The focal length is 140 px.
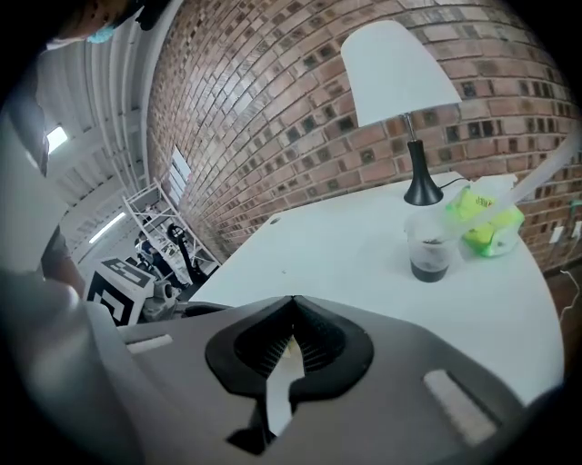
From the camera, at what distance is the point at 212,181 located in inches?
34.73

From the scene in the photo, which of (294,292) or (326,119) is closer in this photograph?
(294,292)

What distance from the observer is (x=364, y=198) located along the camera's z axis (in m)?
0.399

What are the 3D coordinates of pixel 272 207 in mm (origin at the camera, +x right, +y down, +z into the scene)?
(-114, -125, 756)

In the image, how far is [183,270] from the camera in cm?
192.2

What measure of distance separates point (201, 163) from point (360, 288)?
1.142 metres

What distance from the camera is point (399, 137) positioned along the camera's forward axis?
0.985ft

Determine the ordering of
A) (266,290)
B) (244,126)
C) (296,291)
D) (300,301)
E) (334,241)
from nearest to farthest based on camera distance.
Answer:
(300,301)
(296,291)
(266,290)
(334,241)
(244,126)

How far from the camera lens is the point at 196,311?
0.143 metres

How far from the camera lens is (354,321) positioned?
64 millimetres

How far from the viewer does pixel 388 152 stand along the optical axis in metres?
0.343

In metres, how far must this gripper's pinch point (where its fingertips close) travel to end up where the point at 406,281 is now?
0.168

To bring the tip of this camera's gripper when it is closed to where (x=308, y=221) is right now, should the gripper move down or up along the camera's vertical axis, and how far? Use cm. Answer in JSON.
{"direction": "up", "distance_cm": 8.2}

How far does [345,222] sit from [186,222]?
246.9 cm

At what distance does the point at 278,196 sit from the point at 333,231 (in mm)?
420

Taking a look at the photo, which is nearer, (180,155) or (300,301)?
(300,301)

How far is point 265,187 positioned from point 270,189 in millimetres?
34

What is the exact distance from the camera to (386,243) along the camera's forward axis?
0.720ft

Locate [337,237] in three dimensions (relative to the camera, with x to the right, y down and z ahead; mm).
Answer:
(106, 18, 312)

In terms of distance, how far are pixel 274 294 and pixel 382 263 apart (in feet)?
0.677

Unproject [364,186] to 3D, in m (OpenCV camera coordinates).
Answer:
(0.260, -0.157, 0.453)

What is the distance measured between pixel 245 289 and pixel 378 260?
30.5cm

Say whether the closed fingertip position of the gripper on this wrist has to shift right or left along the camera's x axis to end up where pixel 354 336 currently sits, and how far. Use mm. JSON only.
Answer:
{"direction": "right", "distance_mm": 36}

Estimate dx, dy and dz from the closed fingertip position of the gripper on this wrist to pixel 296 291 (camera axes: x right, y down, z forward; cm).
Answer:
(1.3, 6.2, 13.2)

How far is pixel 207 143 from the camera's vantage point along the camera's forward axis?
673 millimetres

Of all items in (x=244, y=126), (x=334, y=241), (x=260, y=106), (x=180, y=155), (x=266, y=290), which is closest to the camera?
(x=266, y=290)

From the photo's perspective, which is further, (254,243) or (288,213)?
(288,213)
